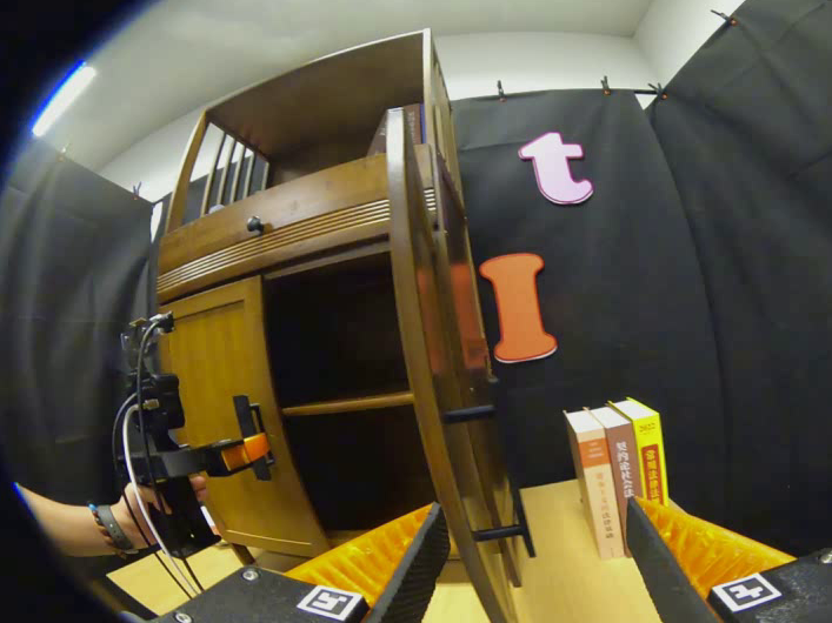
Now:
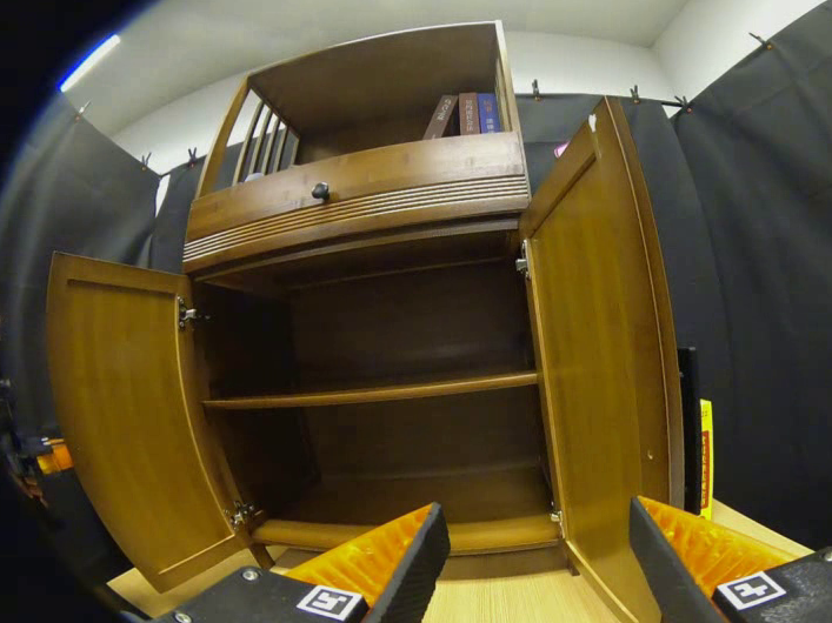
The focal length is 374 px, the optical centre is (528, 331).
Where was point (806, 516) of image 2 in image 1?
[803, 527]
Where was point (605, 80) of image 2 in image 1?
[581, 74]
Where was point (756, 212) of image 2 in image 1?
[736, 198]
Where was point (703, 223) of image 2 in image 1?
[682, 215]
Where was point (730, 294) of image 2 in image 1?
[715, 289]
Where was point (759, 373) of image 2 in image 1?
[750, 372]
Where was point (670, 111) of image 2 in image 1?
[644, 99]
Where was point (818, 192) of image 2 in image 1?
[799, 171]
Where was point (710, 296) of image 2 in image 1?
[693, 292]
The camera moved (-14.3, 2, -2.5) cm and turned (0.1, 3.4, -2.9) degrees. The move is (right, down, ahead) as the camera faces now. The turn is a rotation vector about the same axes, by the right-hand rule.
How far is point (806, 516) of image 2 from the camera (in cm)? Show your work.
Same point in image 1: (803, 527)
Lens distortion: too large to triangulate
Depth by eye: about 74.1 cm
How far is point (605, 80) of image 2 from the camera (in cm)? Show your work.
Same point in image 1: (581, 74)
Lens distortion: too large to triangulate
Depth by eye: about 155.1 cm
